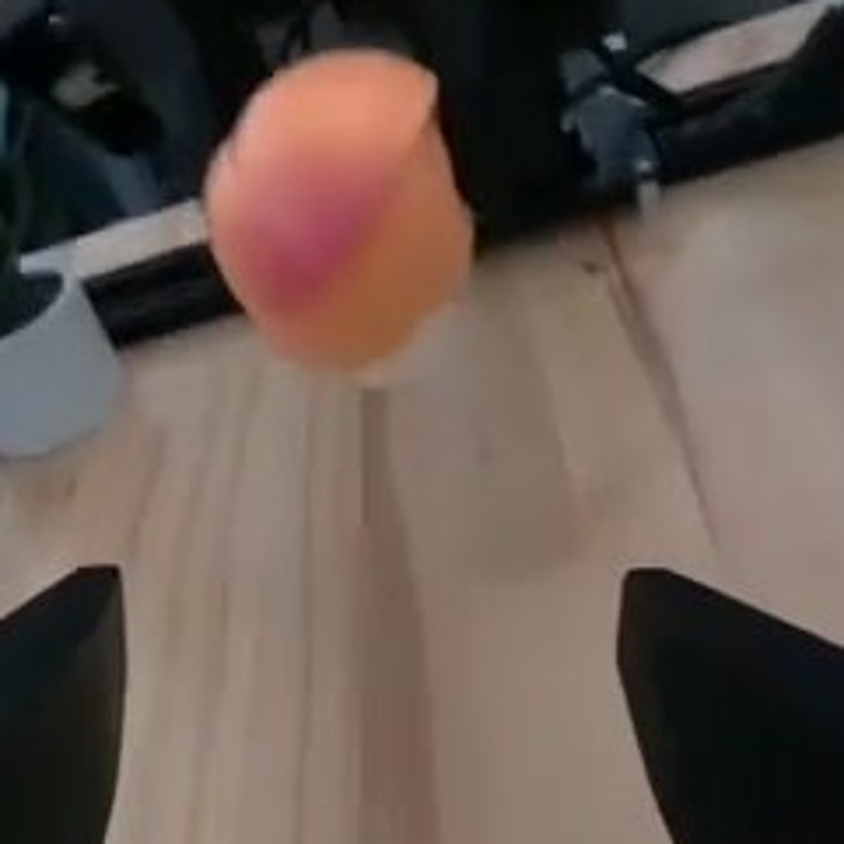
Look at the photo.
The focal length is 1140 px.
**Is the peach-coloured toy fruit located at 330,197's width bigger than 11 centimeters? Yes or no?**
no

